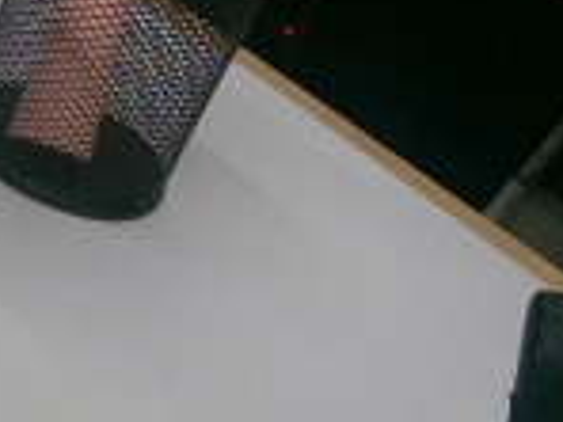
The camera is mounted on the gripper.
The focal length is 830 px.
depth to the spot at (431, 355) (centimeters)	33.0
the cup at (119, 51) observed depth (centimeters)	25.9
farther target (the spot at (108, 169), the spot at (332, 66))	spot at (332, 66)
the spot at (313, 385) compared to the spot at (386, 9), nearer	spot at (313, 385)
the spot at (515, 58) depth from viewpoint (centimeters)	172.6
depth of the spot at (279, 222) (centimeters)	36.0
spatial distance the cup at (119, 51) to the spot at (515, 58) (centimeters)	156.1
